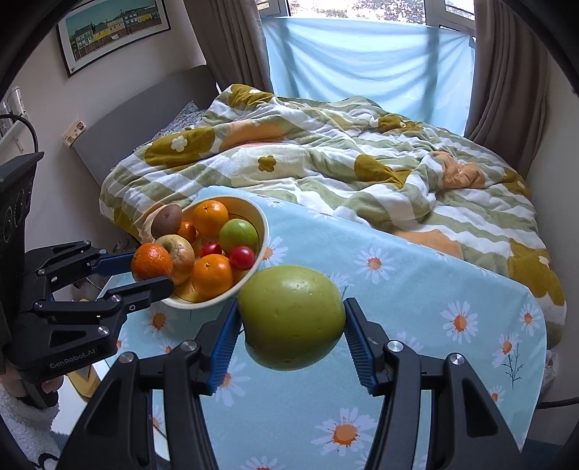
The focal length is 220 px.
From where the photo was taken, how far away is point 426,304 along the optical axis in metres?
0.233

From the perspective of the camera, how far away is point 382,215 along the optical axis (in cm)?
48.4

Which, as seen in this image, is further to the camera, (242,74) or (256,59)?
(242,74)

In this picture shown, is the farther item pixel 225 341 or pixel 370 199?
pixel 370 199

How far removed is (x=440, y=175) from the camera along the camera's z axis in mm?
564

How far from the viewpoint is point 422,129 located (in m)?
0.764

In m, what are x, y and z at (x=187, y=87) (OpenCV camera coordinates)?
(-0.678, -1.063, 1.075)

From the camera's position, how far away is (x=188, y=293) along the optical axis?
0.930 ft

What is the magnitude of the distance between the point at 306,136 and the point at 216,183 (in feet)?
1.315

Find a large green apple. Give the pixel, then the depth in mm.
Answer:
(291, 318), 88 mm

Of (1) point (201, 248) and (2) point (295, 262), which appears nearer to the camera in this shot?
(2) point (295, 262)

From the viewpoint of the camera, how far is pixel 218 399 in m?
0.203

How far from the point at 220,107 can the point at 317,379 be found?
1.168 metres

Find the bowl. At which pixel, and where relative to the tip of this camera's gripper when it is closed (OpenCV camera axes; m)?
(259,213), offset (-0.045, -0.084, 0.185)

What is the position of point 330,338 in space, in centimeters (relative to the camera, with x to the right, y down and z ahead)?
(1.8, 4.0, 9.1)

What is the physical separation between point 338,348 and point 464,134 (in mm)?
1409

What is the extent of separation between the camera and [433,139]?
730mm

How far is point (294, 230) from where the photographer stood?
1.093 feet

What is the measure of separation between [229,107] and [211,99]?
0.563 metres
